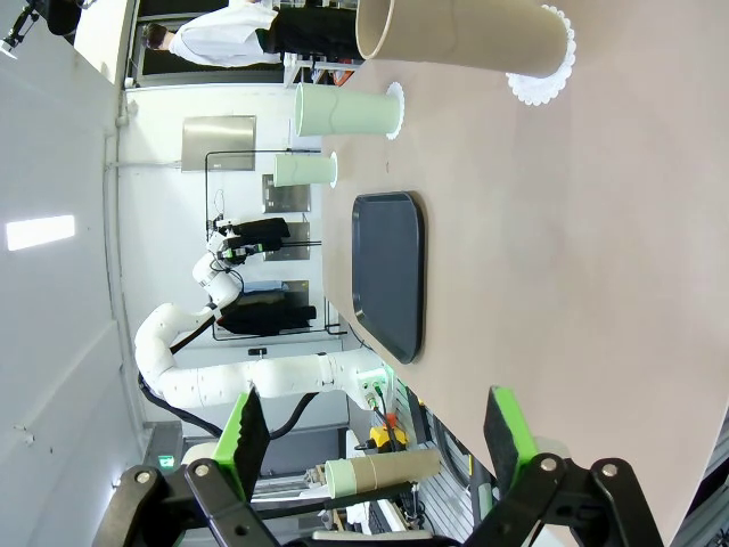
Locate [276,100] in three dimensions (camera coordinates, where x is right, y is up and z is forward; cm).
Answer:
(-98.0, 203.2, 414.7)

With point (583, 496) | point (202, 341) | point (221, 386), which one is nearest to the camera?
point (583, 496)

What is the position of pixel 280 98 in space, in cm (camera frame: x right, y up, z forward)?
(-93.3, 206.2, 415.7)

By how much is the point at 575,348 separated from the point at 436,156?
31.3cm

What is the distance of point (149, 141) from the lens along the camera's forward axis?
3.85 meters

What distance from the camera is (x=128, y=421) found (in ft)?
12.91

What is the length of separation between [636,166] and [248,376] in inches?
40.09

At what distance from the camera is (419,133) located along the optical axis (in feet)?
1.82

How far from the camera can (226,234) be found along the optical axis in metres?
1.24

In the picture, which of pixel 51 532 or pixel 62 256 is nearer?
pixel 51 532

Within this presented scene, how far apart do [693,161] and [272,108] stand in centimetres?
454.6

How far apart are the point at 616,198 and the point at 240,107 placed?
4516mm

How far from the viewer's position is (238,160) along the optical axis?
4146 millimetres

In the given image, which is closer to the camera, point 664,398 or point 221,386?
point 664,398

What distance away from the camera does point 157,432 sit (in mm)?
4520

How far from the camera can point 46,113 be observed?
207.8 centimetres

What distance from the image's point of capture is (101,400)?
324.2 cm

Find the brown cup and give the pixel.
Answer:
[461, 38]
